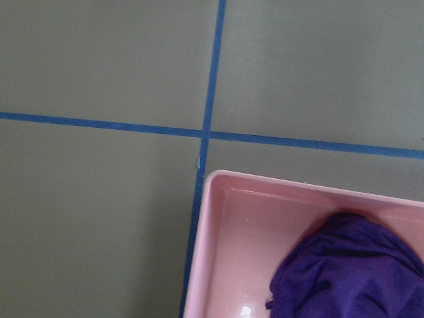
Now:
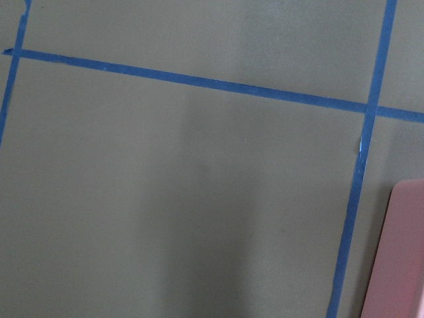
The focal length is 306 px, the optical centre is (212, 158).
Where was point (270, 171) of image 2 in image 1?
[131, 190]
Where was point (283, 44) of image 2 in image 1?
[138, 89]
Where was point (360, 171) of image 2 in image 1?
[199, 184]
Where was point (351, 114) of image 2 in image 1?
[190, 139]
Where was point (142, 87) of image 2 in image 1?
[32, 131]
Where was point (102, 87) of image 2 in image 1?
[2, 134]
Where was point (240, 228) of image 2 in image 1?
[108, 240]
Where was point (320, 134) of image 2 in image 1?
[168, 157]
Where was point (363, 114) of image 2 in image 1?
[200, 139]
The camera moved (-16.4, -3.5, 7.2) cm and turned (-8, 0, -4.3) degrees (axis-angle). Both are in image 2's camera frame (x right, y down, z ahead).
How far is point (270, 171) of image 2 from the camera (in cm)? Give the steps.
In image 1: (131, 190)
Lens distortion: small
With the camera's turn undone = (131, 190) rotated by (8, 0, 4.3) degrees = (131, 141)
Shift in x = 131 - 270 = -139 px
Pixels from centre = 131 - 212 = -81 px
Depth = (focal length * move right - pixels from centre * move ahead) / shift = (306 * (-16.4) - (-81) * 7.2) / (-139) = (-5018.4 - (-583.2)) / (-139) = -4435.2 / (-139) = 31.9 cm
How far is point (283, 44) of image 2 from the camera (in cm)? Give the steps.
In image 1: (138, 89)
Lens distortion: small
With the camera's turn undone = (138, 89) rotated by (8, 0, 4.3) degrees = (142, 37)
Shift in x = 142 - 283 = -141 px
Pixels from centre = 142 - 212 = -70 px
Depth = (focal length * move right - pixels from centre * move ahead) / shift = (306 * (-16.4) - (-70) * 7.2) / (-141) = (-5018.4 - (-504)) / (-141) = -4514.4 / (-141) = 32.0 cm
